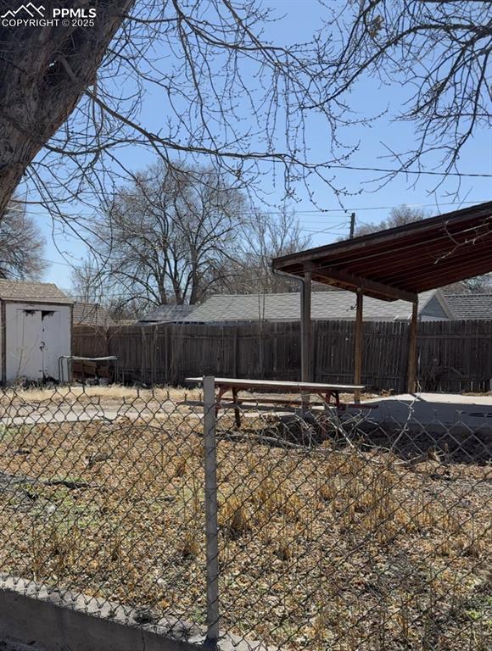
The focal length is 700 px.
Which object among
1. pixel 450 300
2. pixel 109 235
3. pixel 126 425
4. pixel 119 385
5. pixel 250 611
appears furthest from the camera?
pixel 450 300

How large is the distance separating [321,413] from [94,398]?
7.98 metres

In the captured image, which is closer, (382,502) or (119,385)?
(382,502)

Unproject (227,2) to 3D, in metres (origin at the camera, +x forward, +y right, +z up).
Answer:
(5.70, -0.15, 2.64)

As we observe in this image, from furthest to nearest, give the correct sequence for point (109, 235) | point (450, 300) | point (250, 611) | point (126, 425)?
1. point (450, 300)
2. point (126, 425)
3. point (109, 235)
4. point (250, 611)

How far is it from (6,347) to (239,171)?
1630cm

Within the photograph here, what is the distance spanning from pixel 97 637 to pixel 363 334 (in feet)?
53.8

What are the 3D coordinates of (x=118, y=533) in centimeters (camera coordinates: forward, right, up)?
(424, -78, -127)

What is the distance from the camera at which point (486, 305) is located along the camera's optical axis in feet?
93.1

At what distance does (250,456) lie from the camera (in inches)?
247

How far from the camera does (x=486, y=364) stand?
1764cm

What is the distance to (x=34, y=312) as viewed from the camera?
69.4 feet

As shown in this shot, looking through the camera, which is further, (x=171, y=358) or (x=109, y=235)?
(x=171, y=358)

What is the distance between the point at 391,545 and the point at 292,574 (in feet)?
2.49

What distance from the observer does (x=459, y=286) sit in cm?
4469

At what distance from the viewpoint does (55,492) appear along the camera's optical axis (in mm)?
5488

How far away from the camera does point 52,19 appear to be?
190 inches

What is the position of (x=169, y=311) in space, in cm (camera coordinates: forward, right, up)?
(3312, -365, 67)

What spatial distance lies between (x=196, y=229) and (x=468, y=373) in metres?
12.1

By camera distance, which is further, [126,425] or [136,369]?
[136,369]

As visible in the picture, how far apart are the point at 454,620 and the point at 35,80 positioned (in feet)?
13.8

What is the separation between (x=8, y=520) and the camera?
434cm

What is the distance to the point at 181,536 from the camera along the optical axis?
4.37m
